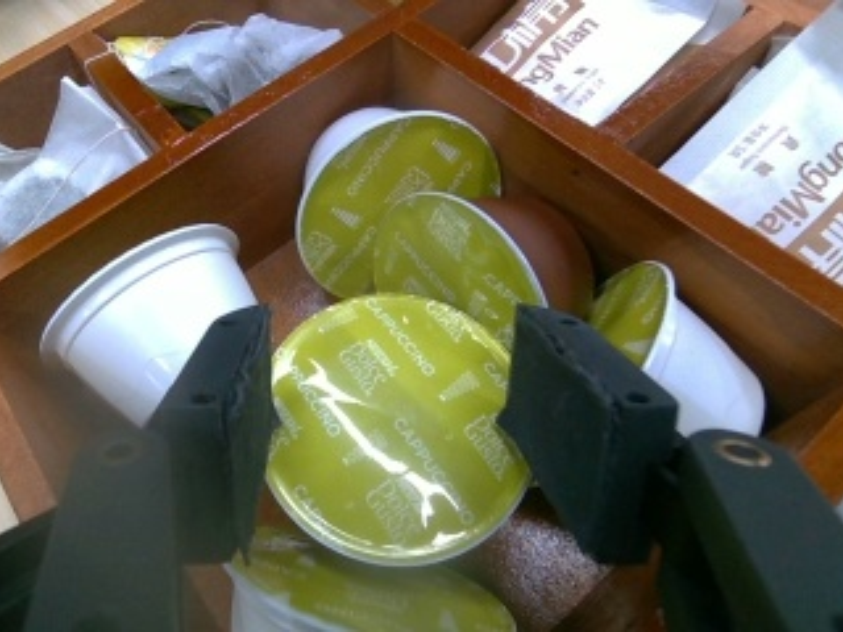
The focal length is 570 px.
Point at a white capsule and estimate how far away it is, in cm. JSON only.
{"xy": [143, 317], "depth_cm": 11.9}
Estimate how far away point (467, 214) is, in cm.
11.4
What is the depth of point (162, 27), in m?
0.170
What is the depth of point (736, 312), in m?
0.108
